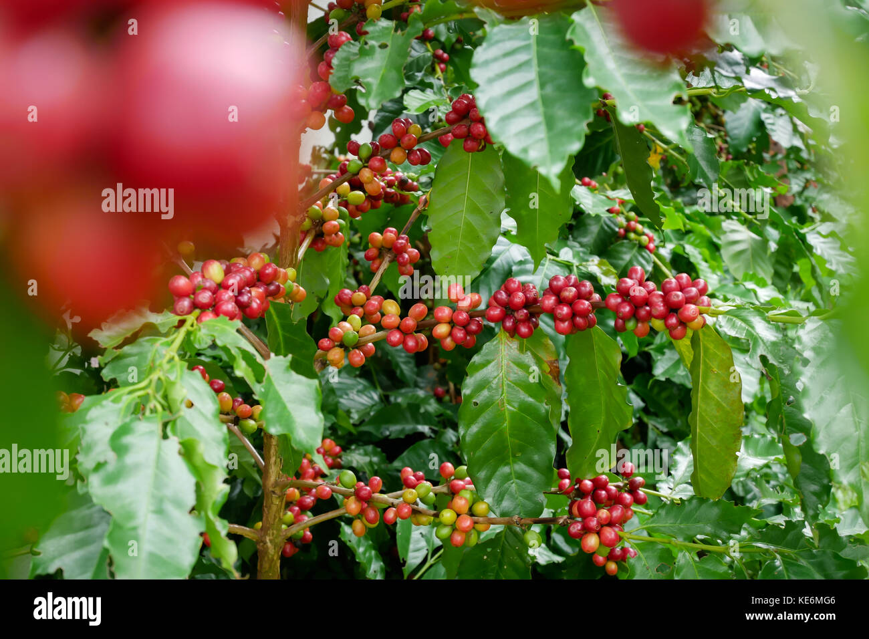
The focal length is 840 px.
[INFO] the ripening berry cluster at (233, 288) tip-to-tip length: 8.1 centimetres
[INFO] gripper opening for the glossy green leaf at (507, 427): 7.4 centimetres
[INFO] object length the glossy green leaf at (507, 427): 13.7 centimetres
